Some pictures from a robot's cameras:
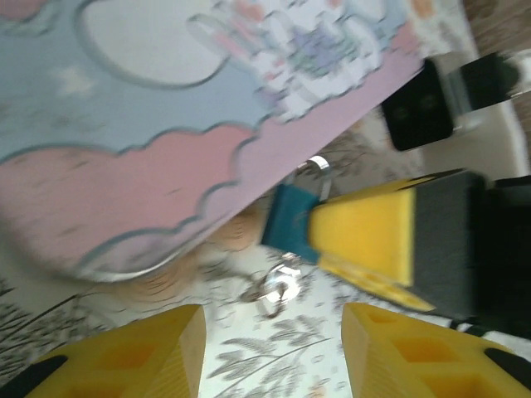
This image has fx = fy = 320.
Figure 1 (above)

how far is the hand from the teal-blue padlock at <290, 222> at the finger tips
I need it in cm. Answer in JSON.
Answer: {"answer_cm": 4}
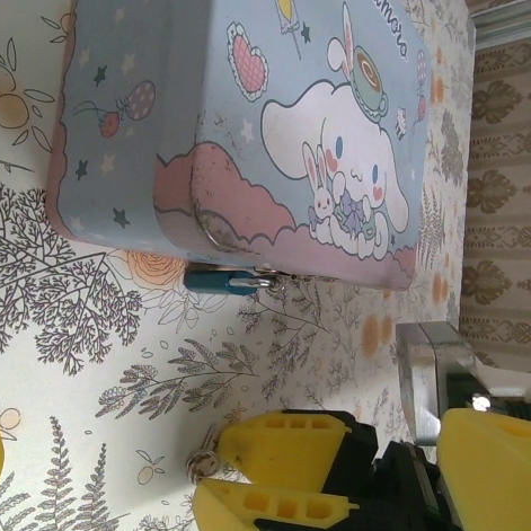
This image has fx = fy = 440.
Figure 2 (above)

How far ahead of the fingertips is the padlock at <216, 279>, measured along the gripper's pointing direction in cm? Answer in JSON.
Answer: {"answer_cm": 10}
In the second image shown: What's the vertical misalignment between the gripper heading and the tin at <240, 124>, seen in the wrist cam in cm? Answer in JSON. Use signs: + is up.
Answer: {"up_cm": 6}
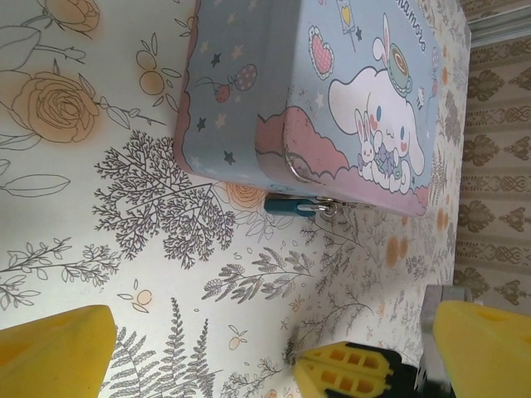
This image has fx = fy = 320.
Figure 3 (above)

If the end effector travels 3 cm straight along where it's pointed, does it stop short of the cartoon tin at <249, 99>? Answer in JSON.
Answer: {"answer": true}
